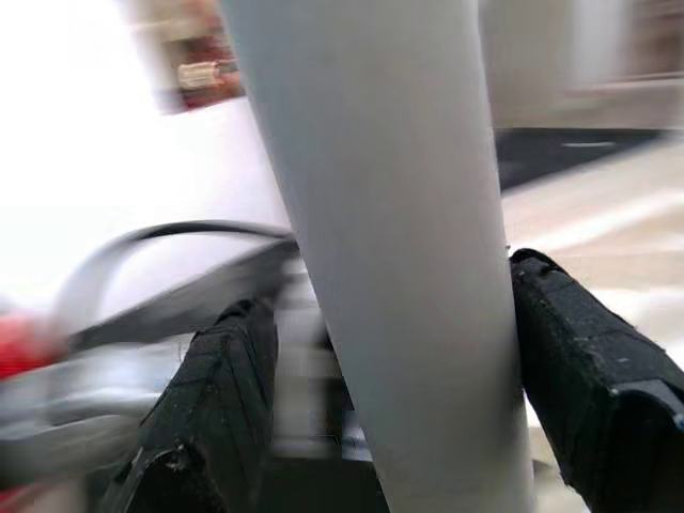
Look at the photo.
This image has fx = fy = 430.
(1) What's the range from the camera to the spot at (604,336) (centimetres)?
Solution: 6.4 centimetres
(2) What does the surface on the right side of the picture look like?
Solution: It is a pale beige or cream surface with brighter streaks, blurred in the photo.
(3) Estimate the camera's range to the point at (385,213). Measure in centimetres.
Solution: 6.3 centimetres
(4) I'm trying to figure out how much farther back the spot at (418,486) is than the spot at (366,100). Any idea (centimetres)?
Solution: 2.8 centimetres
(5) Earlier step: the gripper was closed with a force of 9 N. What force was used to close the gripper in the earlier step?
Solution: The gripper was closed with a force of 9 N.
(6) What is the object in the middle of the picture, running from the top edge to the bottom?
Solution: It is a smooth, pale grey cylindrical object, like a tube or pole.
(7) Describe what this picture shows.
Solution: A close-up view shows a smooth grey cylinder between two black gripper fingers, with a blurred, bright background that has a patch of red at the left.
